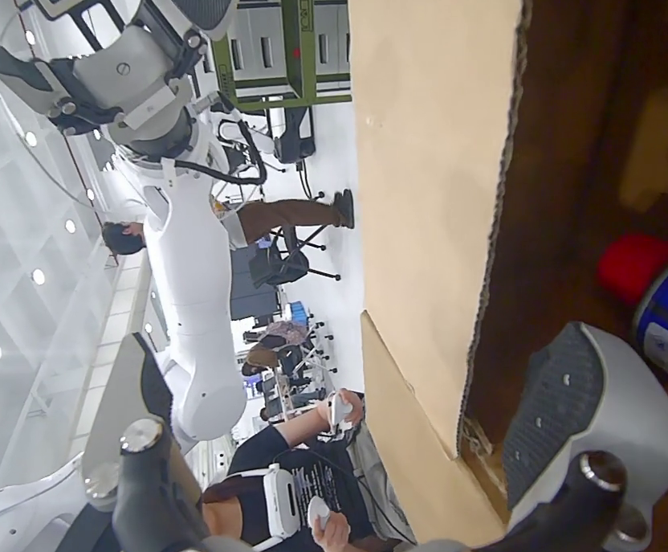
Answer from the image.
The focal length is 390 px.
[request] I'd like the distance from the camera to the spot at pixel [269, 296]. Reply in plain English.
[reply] Looks like 398.7 cm.
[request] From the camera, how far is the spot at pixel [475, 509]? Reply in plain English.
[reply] 13.7 cm.
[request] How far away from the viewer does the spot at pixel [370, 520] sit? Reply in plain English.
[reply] I'd say 89.9 cm.
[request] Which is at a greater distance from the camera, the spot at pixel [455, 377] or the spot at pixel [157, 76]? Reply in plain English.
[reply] Farther: the spot at pixel [157, 76]
